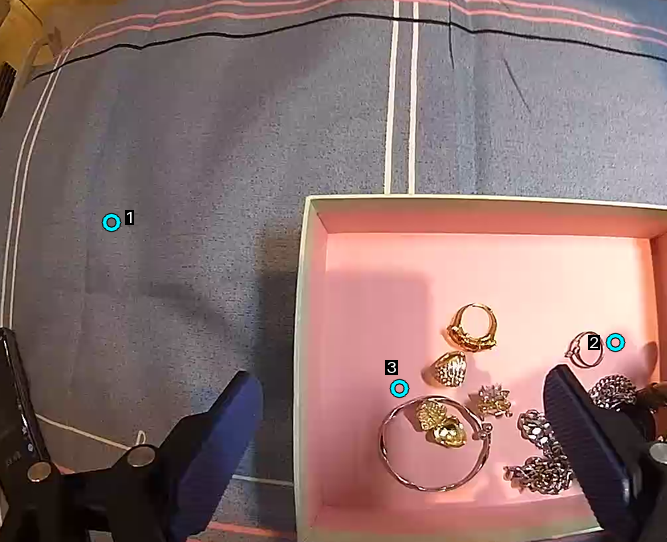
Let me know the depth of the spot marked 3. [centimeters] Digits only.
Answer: 19.4
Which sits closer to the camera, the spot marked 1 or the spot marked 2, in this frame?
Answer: spot marked 2
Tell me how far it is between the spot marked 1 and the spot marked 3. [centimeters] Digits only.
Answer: 20.6
